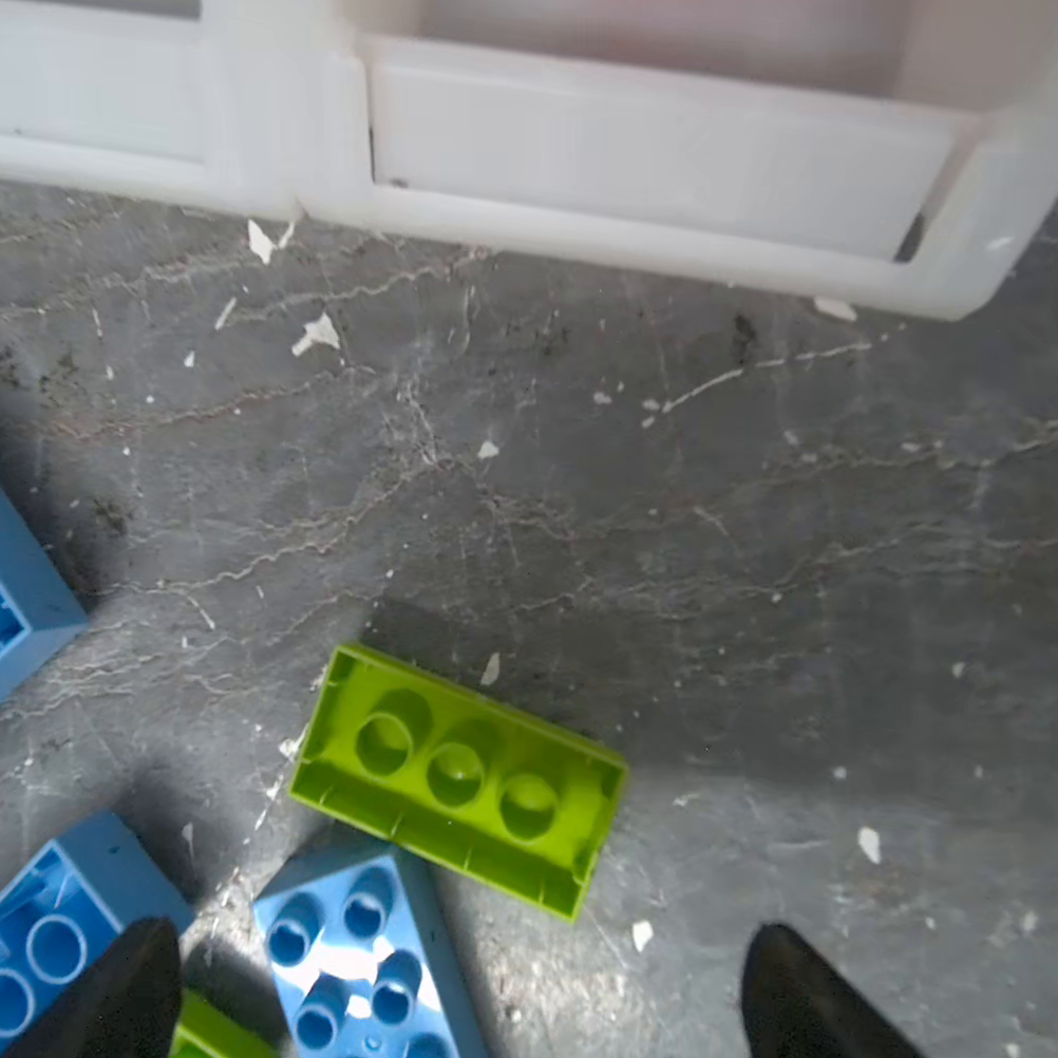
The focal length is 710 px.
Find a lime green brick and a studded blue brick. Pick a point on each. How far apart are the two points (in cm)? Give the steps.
Lime green brick: pixel (434, 767), depth ≈ 14.8 cm
Studded blue brick: pixel (89, 885), depth ≈ 14.3 cm
Difference across the image ≈ 7.2 cm
Depth difference = 14.8 - 14.3 = 0.5 cm
Distance = sqrt(difference across the image^2 + depth difference^2) = sqrt(7.2^2 + 0.5^2) = 7.2 cm
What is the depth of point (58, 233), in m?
0.169
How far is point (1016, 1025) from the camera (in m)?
0.144
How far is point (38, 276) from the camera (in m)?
0.170
